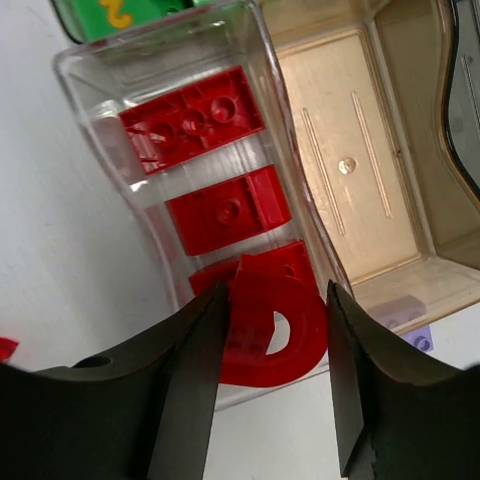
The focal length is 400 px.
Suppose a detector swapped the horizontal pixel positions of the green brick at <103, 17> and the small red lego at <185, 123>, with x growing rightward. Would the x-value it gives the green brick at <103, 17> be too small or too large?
Too large.
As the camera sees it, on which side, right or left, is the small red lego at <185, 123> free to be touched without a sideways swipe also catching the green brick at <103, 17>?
Right.
